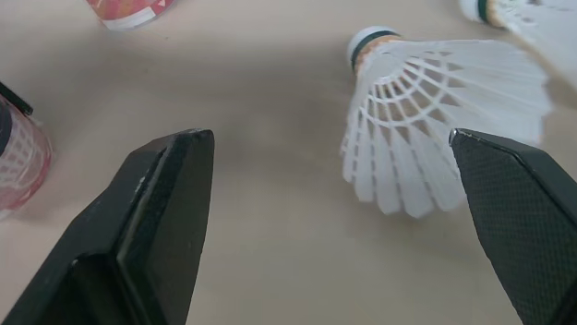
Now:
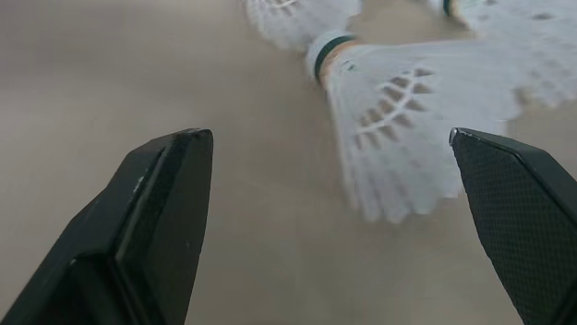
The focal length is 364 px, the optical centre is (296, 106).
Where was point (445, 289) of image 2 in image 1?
out of view
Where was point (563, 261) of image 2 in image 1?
on the gripper
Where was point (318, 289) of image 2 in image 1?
out of view
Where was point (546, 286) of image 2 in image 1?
on the gripper
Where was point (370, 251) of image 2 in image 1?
out of view
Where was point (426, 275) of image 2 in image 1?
out of view
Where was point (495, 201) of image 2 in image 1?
on the gripper
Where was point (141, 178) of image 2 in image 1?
on the gripper
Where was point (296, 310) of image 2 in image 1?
out of view
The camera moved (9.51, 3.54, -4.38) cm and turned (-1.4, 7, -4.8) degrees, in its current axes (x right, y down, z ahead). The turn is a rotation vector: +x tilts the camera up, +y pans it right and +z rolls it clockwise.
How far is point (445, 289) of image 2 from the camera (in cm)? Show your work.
Same point in image 1: out of view, so can't triangulate
Depth ≈ 9.3 cm
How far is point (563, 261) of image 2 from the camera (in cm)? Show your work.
Same point in image 1: it moves with the camera, so can't triangulate
Depth ≈ 6.0 cm
